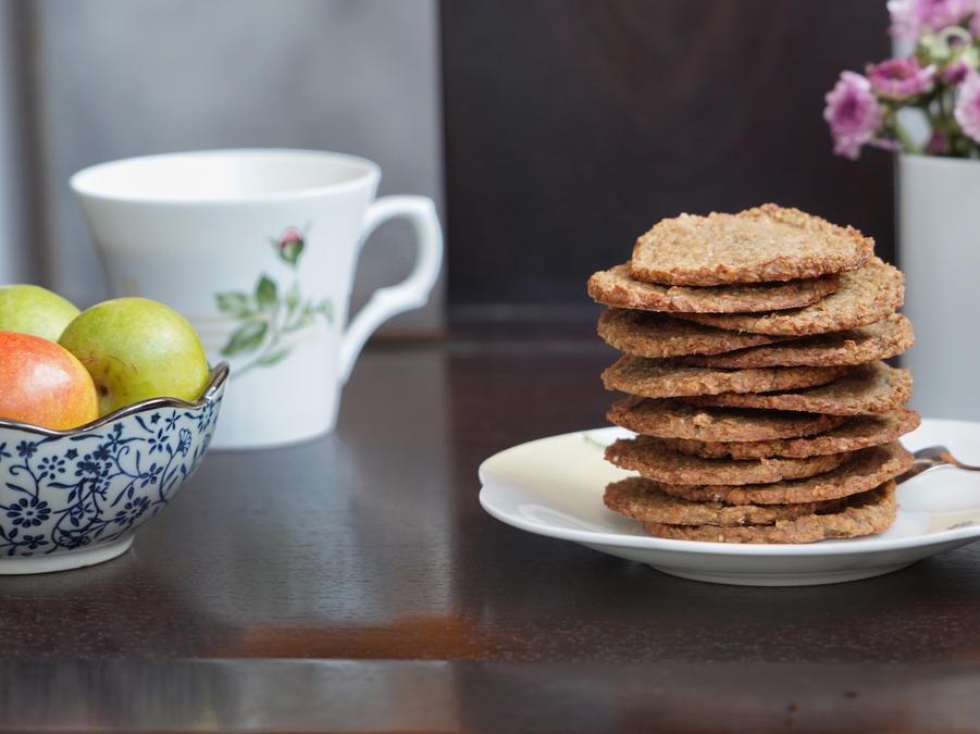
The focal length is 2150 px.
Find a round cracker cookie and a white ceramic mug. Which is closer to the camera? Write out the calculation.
Round cracker cookie: pixel (701, 512), depth ≈ 57.0 cm
White ceramic mug: pixel (260, 270), depth ≈ 72.0 cm
Depths: 57.0 < 72.0
Closer: round cracker cookie
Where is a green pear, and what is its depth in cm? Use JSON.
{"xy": [136, 352], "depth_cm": 61.8}
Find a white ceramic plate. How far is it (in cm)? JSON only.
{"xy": [915, 532], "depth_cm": 59.2}
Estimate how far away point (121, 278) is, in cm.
72.5
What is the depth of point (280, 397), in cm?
73.8
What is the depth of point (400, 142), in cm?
97.2
